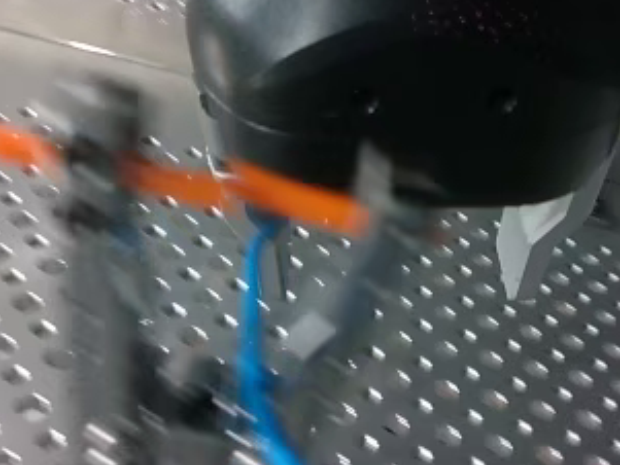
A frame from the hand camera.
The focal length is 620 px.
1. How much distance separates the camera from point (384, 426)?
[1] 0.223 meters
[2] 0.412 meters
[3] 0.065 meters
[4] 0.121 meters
1
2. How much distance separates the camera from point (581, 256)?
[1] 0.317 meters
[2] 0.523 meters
1
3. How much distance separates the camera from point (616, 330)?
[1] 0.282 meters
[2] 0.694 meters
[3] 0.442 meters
1
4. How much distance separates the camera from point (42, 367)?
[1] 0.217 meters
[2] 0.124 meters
1
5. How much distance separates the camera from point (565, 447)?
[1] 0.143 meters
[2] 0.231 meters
2
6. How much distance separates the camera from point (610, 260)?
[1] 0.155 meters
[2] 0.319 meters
2
